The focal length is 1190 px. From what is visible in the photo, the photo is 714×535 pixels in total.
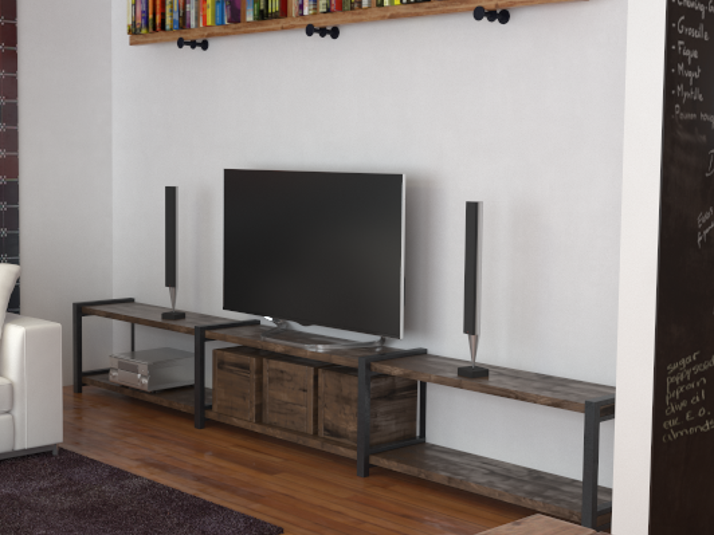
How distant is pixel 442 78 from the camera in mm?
5052

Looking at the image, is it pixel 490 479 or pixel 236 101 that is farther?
pixel 236 101

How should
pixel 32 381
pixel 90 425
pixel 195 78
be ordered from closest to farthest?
1. pixel 32 381
2. pixel 90 425
3. pixel 195 78

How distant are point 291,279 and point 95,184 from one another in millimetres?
1883

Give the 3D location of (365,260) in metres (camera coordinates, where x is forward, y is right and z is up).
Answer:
(5.18, 0.04, 0.03)

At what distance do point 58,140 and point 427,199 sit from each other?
8.35 ft

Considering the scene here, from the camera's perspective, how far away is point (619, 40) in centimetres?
441

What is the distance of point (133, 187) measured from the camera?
6796 millimetres

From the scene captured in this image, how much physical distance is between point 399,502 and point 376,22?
2051 millimetres

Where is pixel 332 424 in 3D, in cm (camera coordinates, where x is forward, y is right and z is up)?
(525, -11, -69)

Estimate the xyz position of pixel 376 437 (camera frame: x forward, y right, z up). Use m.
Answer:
(5.12, 0.08, -0.73)

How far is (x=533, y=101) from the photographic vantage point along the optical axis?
4.71 m

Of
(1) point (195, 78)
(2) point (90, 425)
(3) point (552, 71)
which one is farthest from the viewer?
(1) point (195, 78)

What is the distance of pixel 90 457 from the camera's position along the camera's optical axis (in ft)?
17.3

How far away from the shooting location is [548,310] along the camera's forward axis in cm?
472

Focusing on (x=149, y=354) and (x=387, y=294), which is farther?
(x=149, y=354)

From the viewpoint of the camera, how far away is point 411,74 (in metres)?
5.18

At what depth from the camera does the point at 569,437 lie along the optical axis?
4.68 meters

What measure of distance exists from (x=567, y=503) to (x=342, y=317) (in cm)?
142

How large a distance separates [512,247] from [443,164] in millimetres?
506

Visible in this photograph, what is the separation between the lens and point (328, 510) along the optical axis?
4535 mm

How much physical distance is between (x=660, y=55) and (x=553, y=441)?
1.72 meters

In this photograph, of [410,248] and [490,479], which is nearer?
[490,479]
